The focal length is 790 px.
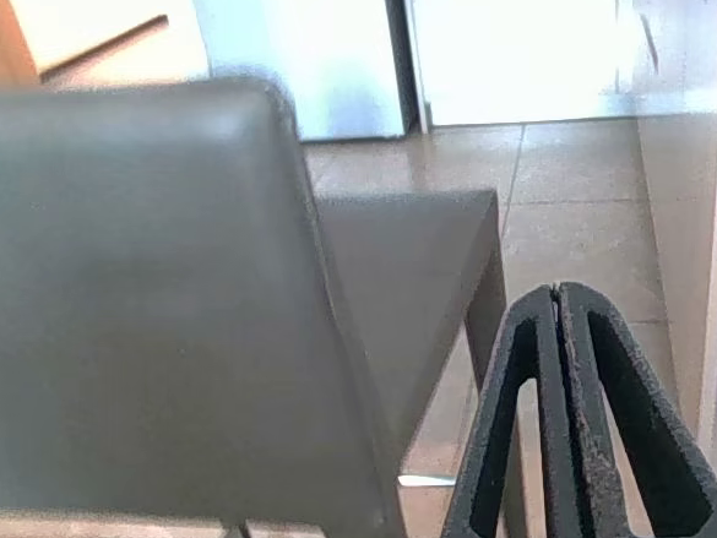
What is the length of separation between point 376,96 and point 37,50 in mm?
1977

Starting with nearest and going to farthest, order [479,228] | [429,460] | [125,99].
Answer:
[125,99]
[479,228]
[429,460]

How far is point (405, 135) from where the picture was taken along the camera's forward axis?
2.640 m

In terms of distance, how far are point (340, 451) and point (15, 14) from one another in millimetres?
3703

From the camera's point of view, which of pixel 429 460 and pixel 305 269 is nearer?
pixel 305 269

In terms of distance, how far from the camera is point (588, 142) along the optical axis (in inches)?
92.70

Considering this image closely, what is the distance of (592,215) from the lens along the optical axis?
76.52 inches

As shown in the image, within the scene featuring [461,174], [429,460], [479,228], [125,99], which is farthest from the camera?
[461,174]

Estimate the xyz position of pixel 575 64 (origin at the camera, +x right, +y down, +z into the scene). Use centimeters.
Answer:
(68.3, -64.6, 247.6)

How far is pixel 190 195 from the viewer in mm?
367

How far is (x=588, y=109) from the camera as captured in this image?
2.530 metres

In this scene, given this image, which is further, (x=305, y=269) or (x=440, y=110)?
(x=440, y=110)

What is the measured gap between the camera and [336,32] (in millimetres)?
2531

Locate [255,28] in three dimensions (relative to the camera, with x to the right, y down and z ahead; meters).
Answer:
(-0.304, -0.733, 2.587)

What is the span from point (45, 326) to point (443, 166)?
6.687ft

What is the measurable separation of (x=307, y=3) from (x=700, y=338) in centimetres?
192.2

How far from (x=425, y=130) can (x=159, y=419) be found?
230.1cm

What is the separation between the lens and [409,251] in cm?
66.8

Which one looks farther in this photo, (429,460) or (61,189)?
(429,460)

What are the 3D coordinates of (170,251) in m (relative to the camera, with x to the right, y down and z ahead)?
(-0.084, -0.007, 0.386)

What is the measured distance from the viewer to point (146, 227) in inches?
15.04

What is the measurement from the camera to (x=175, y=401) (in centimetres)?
43.3

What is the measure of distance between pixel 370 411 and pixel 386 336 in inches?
5.35
